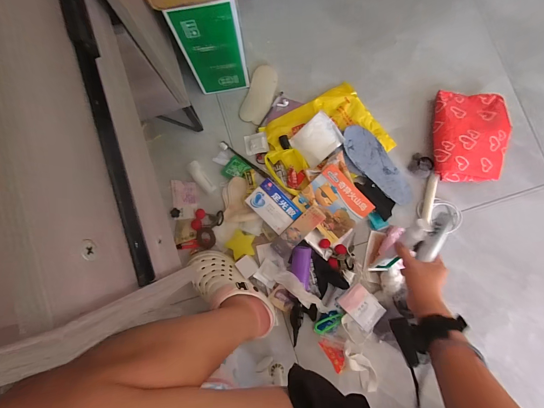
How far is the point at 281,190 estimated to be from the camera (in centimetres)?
63.3

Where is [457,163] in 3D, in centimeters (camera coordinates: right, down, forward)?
(47.0, -10.3, 64.0)

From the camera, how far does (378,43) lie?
727 millimetres

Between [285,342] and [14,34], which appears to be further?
[285,342]

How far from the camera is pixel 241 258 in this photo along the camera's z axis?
61.0 centimetres

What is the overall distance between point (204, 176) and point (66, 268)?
542mm

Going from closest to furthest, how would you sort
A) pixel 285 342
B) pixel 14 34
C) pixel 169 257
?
1. pixel 14 34
2. pixel 169 257
3. pixel 285 342

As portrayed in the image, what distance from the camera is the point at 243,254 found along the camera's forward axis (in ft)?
2.030

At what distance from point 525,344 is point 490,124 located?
57.3cm

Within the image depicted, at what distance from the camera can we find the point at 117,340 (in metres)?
0.253

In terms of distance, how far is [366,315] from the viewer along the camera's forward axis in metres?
0.599

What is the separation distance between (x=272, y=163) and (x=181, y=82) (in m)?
0.279

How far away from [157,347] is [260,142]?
51.6cm

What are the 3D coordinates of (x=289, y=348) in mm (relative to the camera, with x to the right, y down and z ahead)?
(44, 364, 633)

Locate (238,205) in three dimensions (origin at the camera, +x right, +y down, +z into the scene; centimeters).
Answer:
(-8.7, 0.4, 65.3)

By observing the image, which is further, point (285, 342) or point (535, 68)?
point (535, 68)

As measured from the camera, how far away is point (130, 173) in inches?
9.15

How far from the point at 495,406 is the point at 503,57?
0.907m

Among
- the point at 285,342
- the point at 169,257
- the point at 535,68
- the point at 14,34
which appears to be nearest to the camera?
the point at 14,34

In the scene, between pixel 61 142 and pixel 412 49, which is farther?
pixel 412 49

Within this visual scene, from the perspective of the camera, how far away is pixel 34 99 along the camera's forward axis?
14.8 cm

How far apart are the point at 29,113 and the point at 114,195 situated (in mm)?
73

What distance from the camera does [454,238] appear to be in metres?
0.668
